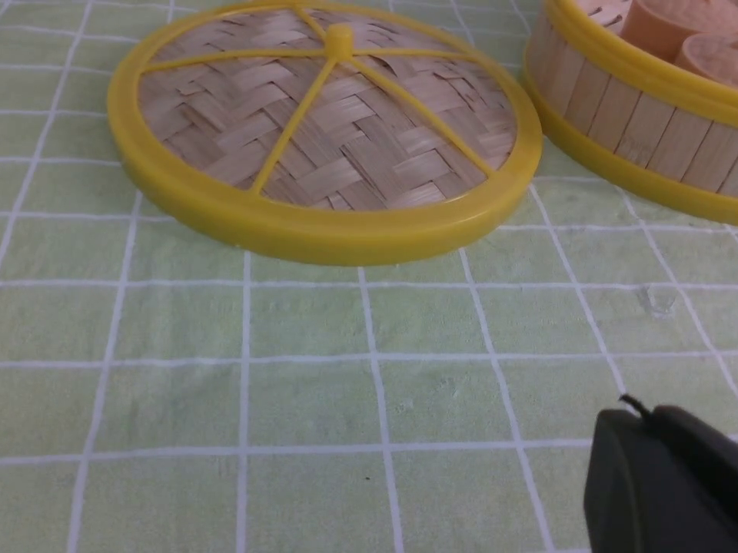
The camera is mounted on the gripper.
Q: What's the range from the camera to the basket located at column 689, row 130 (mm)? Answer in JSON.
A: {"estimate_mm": 340}
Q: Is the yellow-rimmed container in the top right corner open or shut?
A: Open
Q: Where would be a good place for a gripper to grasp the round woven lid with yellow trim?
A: By its central knob
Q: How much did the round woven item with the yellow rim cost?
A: Can't tell from the photo
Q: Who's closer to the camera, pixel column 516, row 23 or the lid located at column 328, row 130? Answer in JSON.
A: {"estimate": "lid located at column 328, row 130"}
